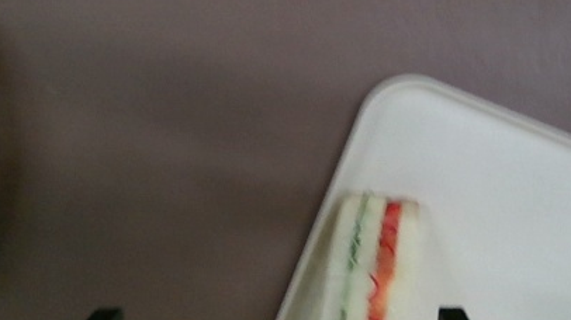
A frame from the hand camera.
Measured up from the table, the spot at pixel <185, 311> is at 0.0 cm.
